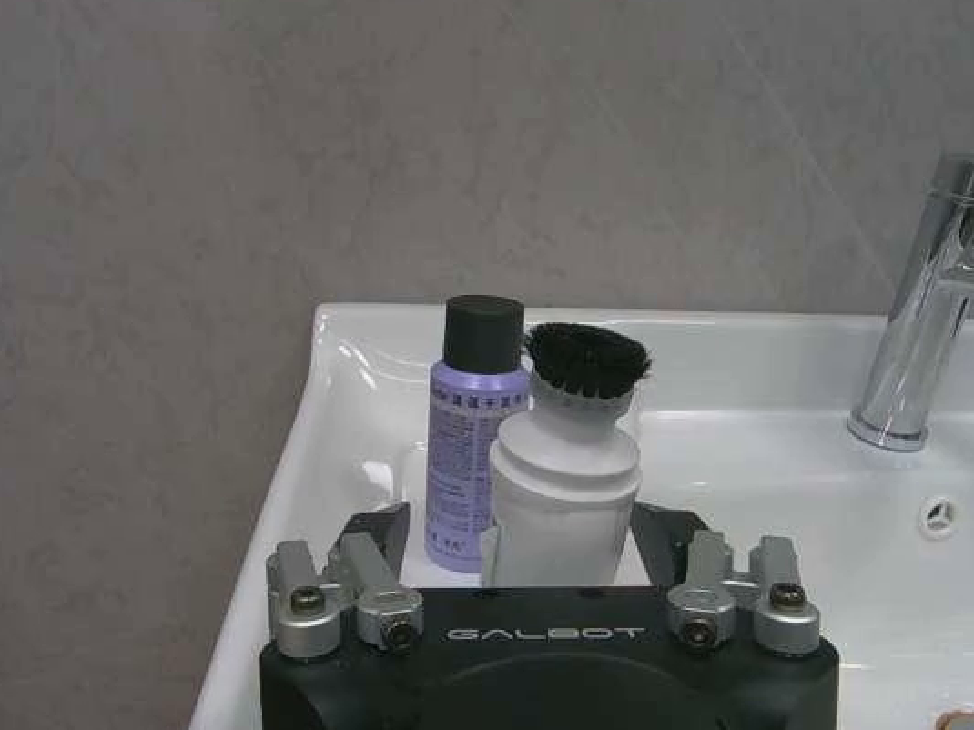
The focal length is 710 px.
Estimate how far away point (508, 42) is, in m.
0.439
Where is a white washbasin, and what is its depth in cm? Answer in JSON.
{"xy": [949, 623], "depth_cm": 45.2}
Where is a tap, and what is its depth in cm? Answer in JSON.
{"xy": [949, 273], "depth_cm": 42.7}
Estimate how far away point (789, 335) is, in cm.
50.5
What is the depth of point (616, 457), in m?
0.176
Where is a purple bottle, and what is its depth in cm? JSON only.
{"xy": [476, 379], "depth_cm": 29.8}
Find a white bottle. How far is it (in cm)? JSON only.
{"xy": [565, 468], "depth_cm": 17.2}
